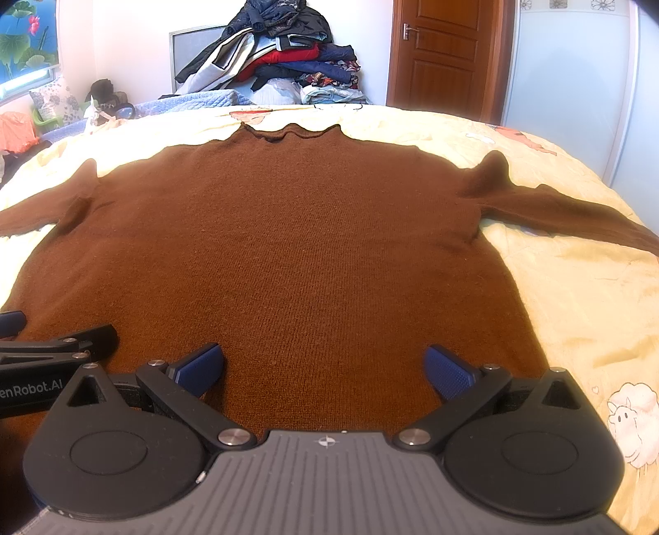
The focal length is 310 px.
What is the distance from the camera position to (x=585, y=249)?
0.752 ft

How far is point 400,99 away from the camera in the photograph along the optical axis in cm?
209.0

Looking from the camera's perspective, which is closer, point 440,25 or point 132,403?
point 132,403

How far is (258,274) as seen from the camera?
189 mm

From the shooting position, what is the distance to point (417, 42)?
5.826 ft

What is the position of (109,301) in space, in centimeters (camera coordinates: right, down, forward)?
(-14.4, 1.6, 16.6)

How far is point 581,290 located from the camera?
18.6cm

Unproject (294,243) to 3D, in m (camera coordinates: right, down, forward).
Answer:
(-0.023, -0.024, 0.215)

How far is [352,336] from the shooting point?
15.6 centimetres

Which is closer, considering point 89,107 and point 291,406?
point 291,406

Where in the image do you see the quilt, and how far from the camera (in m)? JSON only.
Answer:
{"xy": [577, 309], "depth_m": 0.171}

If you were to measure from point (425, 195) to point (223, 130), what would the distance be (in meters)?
0.372

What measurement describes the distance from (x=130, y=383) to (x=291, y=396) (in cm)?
7.4

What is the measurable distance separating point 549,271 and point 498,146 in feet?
1.255

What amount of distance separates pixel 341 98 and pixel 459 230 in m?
1.959

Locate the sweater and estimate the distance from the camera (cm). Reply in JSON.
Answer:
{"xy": [288, 247], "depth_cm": 21.1}

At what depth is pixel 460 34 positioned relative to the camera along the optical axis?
168.0cm

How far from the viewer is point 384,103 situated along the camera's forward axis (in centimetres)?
215.5

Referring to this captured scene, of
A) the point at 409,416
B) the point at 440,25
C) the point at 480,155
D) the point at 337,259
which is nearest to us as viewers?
the point at 409,416
